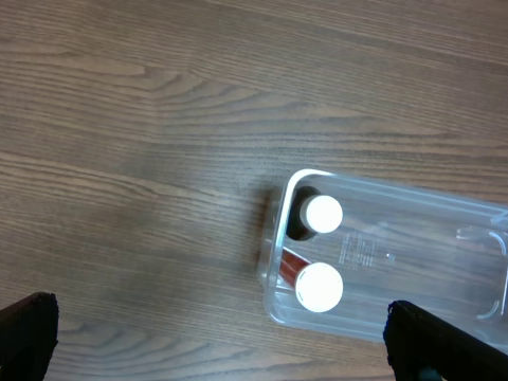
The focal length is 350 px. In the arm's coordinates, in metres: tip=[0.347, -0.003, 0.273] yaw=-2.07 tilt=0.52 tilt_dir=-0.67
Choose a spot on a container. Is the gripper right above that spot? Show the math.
Container: pixel (450, 253)
Where the gripper would land: (194, 237)
Error right in the image ~ 0.298 m
Error up in the image ~ -0.018 m
Image right, in the arm's axes = (cos(yaw), sin(yaw)) = (cos(-2.07), sin(-2.07)) = (-0.479, -0.878)
Image up, in the arm's axes = (-sin(yaw), cos(yaw)) = (0.878, -0.479)
Move = error right * image right + error up * image up = 0.298 * (-0.479, -0.878) + (-0.018) * (0.878, -0.479) = (-0.159, -0.253) m
Goal = tip + move = (0.347, -0.003) + (-0.159, -0.253) = (0.188, -0.256) m
Distance to move = sqrt((-0.159)**2 + (-0.253)**2) = 0.299 m
Lined up (within 0.02 m)? 0.299 >= 0.02, so no
